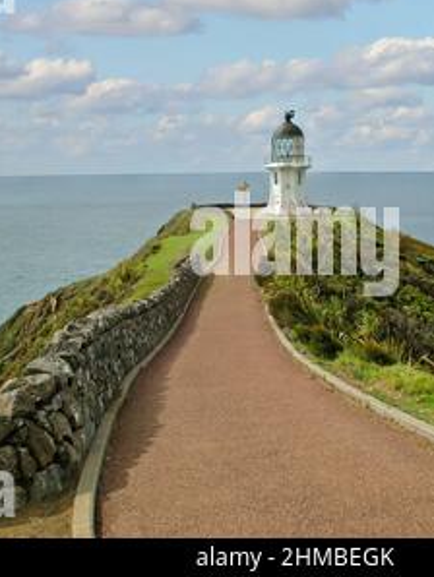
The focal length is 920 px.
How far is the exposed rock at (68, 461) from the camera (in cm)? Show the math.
Edge pixels: (69, 442), (69, 477)
Actual span: about 37.8 cm
Apparent span = 477 - 442 = 35 px
Depth = focal length * actual span / apparent span = 920 * 37.8 / 35 = 993.6 cm
